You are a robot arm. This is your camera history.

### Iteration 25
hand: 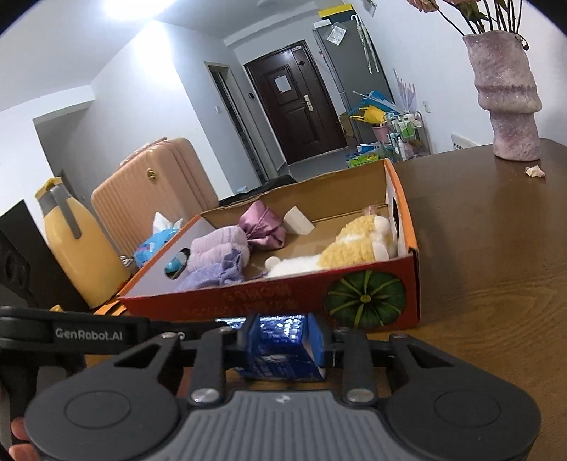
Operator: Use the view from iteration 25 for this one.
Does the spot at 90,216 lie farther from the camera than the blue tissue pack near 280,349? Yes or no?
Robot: yes
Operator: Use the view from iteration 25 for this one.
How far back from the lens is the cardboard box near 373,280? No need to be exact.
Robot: about 159 millimetres

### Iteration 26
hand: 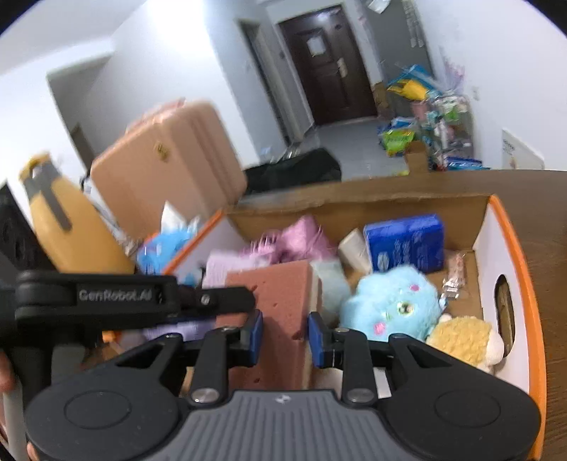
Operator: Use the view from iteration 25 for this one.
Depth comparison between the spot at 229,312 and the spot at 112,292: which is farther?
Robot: the spot at 112,292
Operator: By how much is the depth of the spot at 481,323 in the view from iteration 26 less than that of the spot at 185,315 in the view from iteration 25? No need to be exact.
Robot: 116 millimetres
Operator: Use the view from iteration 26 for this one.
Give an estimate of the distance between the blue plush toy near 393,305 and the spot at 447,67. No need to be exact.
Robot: about 2202 millimetres
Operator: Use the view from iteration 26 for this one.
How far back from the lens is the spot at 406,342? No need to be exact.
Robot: about 83 millimetres
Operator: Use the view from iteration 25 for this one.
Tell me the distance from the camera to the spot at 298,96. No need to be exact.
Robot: about 3923 millimetres
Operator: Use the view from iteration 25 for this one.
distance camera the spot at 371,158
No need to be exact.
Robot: about 2435 millimetres
